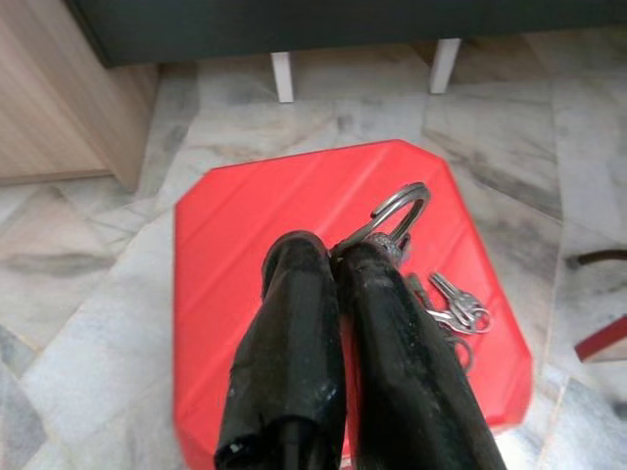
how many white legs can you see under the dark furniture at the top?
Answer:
there are two white legs.
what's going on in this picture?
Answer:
a black two-fingered gripper is holding a metal ring near some keys above a red surface, with a marble-look floor around it.
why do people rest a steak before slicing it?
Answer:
resting helps the meat hold on to more of its juices when you cut it.
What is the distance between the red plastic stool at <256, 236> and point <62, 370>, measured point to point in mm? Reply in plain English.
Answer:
I'd say 629 mm.
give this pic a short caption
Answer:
gripper holding keys over a red stool
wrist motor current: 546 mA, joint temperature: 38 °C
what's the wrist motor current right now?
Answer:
546 mA
